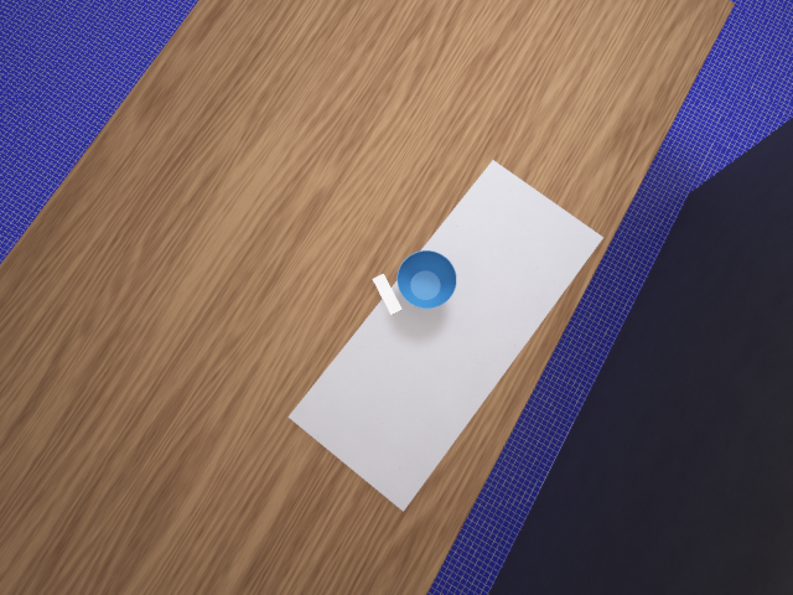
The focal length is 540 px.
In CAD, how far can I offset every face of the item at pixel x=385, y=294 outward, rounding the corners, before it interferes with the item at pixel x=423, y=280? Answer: 0.9 inches
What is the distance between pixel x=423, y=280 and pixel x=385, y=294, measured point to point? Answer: 2.7 inches
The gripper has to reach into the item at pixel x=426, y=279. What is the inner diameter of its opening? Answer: 3.7 inches
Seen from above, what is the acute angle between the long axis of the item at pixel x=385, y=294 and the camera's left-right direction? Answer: 63 deg
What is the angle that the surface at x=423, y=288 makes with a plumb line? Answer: 90 deg
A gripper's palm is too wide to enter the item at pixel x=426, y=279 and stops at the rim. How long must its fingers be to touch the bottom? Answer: 1.8 inches
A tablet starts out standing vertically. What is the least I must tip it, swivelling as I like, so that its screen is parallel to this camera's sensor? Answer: 78 deg
